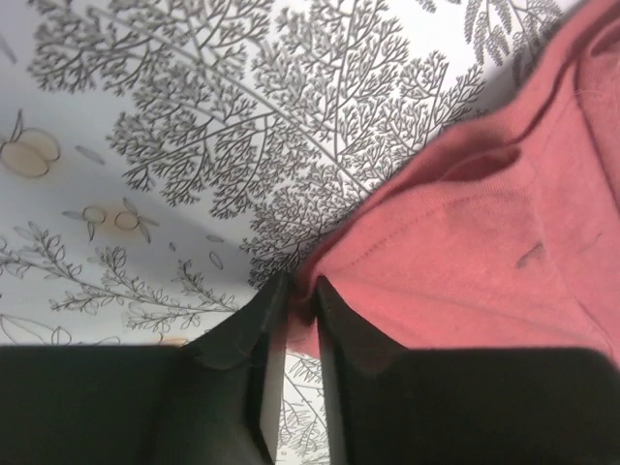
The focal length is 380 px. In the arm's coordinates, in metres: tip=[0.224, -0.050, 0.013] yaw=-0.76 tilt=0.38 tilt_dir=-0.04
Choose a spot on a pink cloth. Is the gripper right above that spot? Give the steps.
Pink cloth: pixel (487, 247)
Where the gripper would land: (298, 282)
Offset right in the image ≈ 0.081 m
Offset up in the image ≈ 0.005 m
Image right, in the arm's axes = (cos(yaw), sin(yaw)) = (cos(-0.76), sin(-0.76)) = (0.725, -0.689)
Image up, in the arm's axes = (-sin(yaw), cos(yaw)) = (0.689, 0.725)
Move = offset right × image right + offset up × image up = 0.081 × (0.725, -0.689) + 0.005 × (0.689, 0.725) = (0.062, -0.052) m
Goal = tip + move = (0.224, -0.050) + (0.062, -0.052) = (0.286, -0.102) m
Length of the move = √(0.062² + (-0.052)²) = 0.081 m
Lined up (within 0.02 m)? 0.081 ≥ 0.02, so no
